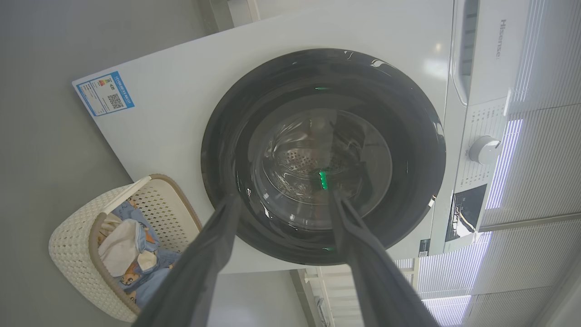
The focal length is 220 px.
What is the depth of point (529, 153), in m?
1.552
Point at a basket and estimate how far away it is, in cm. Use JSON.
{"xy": [158, 196], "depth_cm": 53.0}
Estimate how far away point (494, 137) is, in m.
0.430
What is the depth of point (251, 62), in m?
0.389
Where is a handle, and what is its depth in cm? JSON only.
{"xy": [459, 15], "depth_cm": 33.8}
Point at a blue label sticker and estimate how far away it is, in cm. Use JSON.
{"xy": [103, 91], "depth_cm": 43.5}
